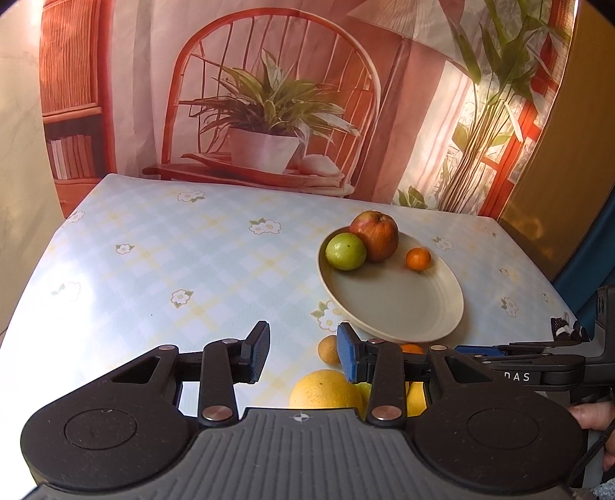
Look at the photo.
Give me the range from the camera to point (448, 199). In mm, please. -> 680mm
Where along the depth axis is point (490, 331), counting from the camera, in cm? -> 32.6cm
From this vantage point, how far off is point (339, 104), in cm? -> 49.1cm
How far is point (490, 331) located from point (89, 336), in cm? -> 48.4cm
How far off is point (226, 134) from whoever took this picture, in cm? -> 51.1cm
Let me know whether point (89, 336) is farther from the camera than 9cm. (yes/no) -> Yes
